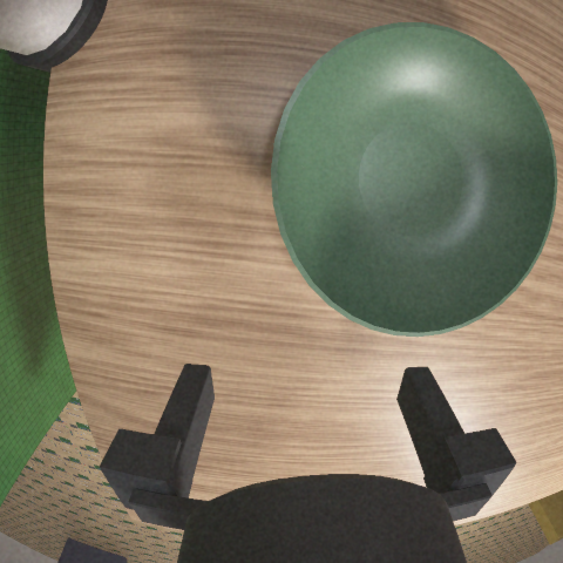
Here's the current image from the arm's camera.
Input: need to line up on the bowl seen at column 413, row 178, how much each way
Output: 7.2 centimeters right and 8.2 centimeters up
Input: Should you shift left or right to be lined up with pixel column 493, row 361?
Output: right
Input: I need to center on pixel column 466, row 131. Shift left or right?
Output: right
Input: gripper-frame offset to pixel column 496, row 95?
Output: 12.0 centimeters right, 14.4 centimeters up and 7.2 centimeters forward
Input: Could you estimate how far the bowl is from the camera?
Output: 19.1 centimeters
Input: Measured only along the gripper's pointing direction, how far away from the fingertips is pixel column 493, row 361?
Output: 10.0 centimeters
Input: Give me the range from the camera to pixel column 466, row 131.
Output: 17.6 centimeters
